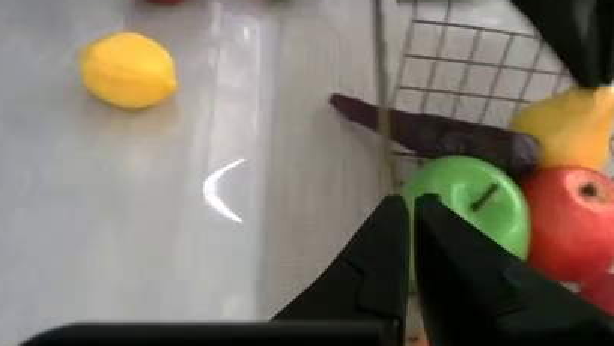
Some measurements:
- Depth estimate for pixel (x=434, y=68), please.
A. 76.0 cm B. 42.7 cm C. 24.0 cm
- B.
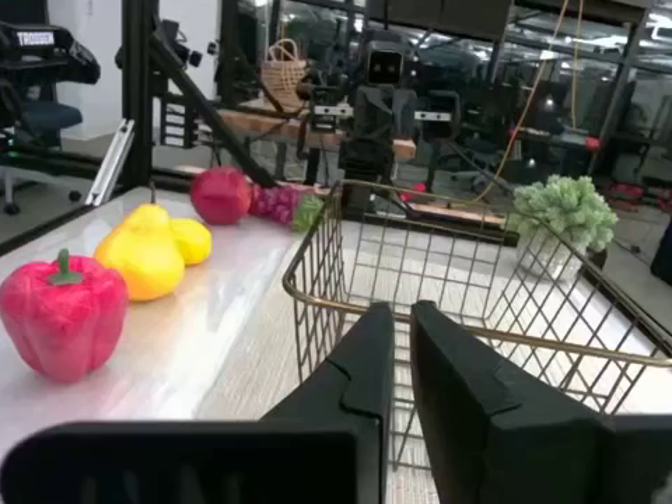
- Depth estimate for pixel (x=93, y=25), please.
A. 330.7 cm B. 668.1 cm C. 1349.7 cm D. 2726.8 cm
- A.
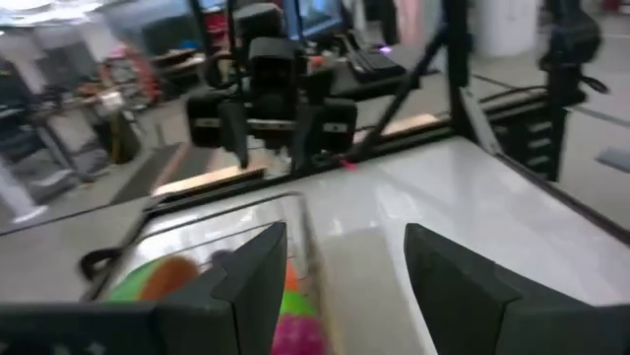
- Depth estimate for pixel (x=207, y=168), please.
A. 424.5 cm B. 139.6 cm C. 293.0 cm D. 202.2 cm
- C.
